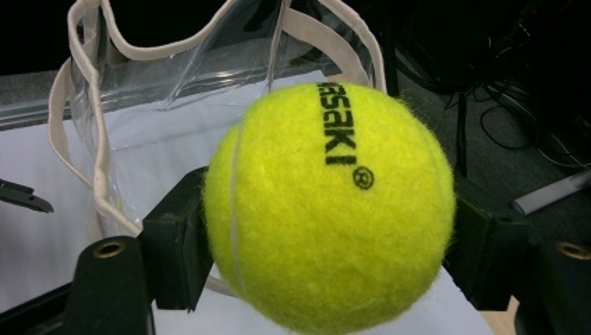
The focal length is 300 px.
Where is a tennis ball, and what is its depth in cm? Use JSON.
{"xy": [329, 198], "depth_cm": 6.1}
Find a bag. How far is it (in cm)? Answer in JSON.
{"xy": [169, 108], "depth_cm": 41.2}
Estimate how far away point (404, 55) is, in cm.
160.6
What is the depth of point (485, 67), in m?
1.540
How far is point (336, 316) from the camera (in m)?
0.064
